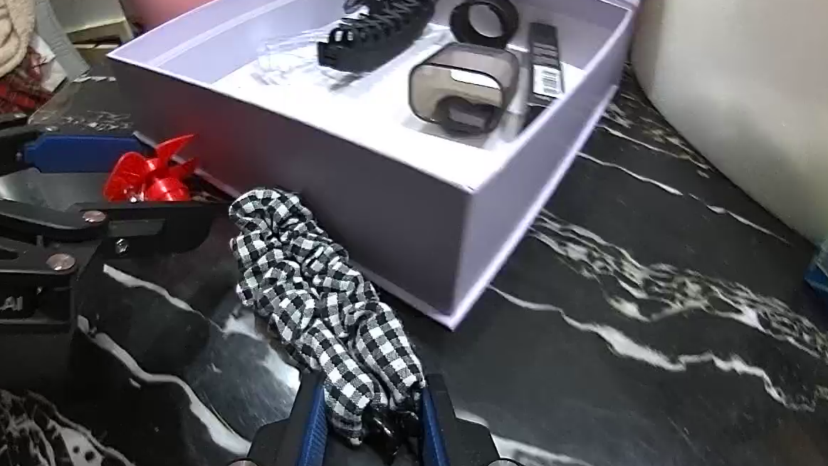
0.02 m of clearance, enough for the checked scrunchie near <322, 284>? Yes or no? No.
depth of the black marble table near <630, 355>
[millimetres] 132 mm.
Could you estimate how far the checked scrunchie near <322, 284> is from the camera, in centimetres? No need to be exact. 13 cm.
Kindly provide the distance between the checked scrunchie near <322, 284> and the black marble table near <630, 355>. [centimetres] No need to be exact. 11 cm.
